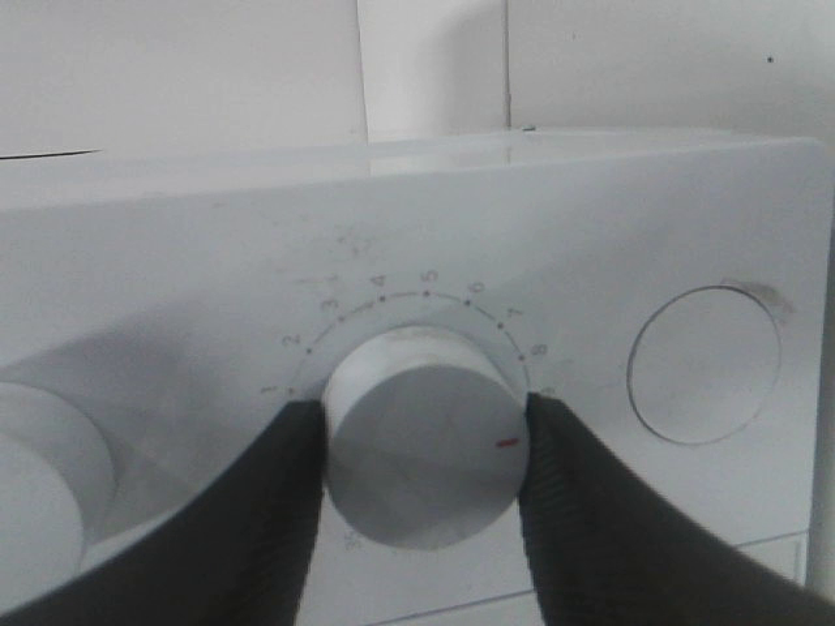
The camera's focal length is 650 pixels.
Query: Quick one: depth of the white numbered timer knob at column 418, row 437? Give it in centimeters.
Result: about 10.9 centimeters
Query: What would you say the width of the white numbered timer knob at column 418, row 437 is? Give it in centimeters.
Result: about 3.4 centimeters
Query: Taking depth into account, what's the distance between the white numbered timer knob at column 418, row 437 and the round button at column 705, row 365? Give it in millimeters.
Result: about 66 millimeters
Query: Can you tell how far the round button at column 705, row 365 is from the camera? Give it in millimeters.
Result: about 136 millimeters
